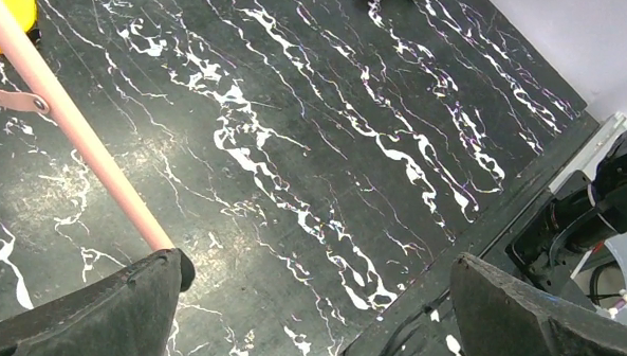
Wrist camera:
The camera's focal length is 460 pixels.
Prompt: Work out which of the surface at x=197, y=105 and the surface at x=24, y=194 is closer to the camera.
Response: surface at x=24, y=194

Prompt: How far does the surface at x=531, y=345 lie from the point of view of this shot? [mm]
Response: 91

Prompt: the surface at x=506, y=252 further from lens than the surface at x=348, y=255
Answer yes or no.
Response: Yes.

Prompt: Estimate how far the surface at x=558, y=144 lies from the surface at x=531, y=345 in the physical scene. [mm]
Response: 597

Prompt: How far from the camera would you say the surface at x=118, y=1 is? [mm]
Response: 446

